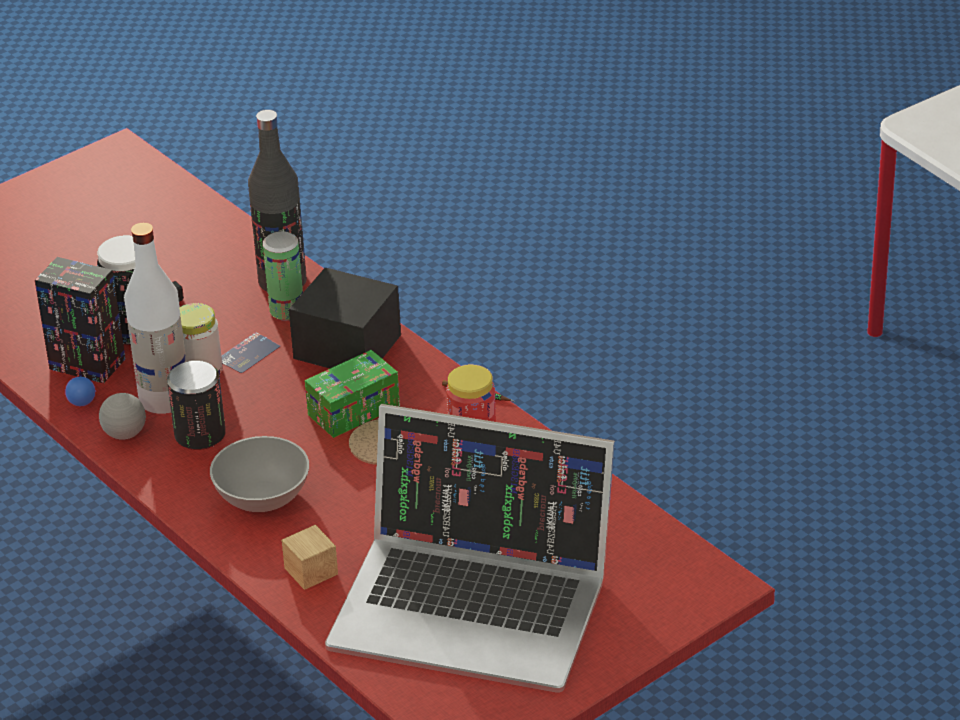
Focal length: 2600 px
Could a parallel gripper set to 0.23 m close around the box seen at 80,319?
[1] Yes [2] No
1

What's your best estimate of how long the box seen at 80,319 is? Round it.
0.2 m

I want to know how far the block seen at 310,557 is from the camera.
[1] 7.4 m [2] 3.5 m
2

